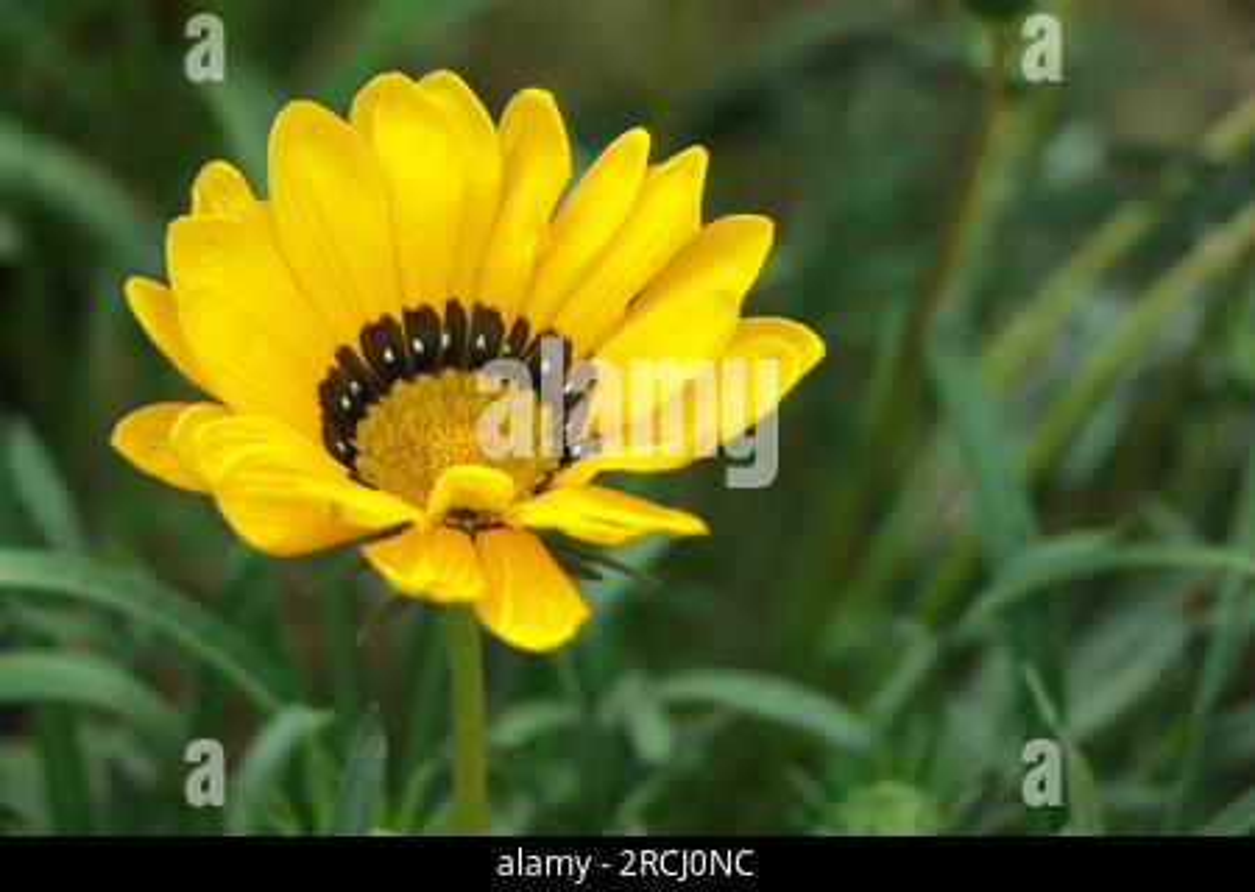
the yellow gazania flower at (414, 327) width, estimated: 7.0 cm.
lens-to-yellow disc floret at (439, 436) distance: 36.7 cm.
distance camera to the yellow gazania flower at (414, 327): 36.8 cm.
